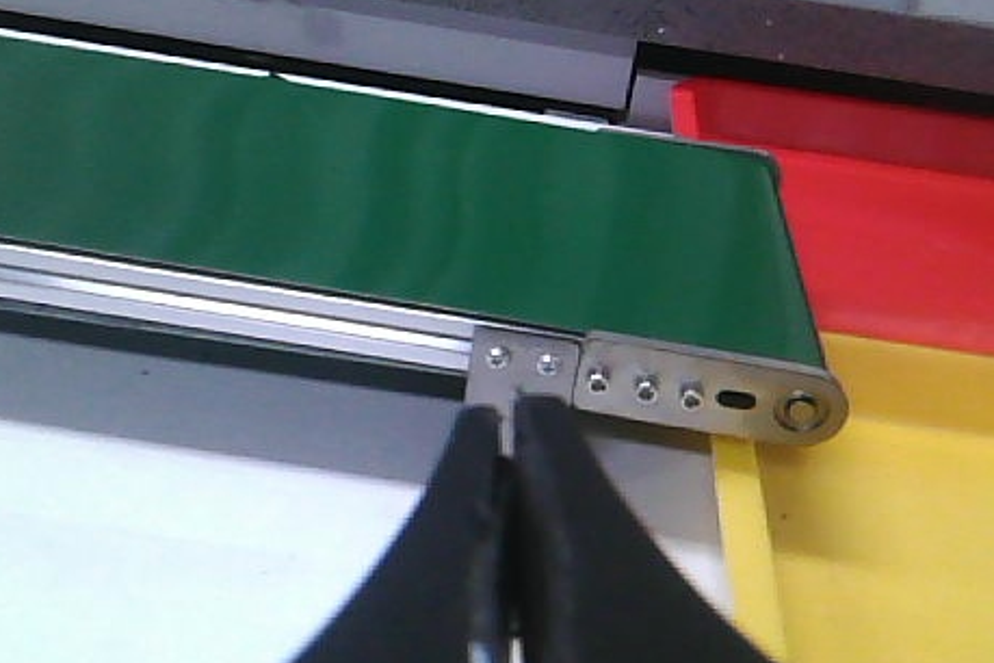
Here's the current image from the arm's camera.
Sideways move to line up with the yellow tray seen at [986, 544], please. right: 0.16m
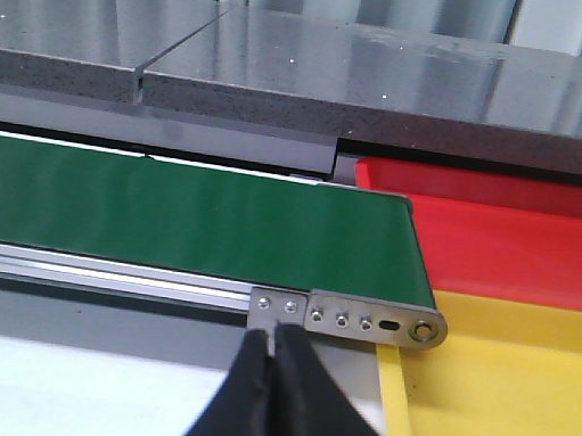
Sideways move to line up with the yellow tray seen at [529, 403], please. right: 0.16m
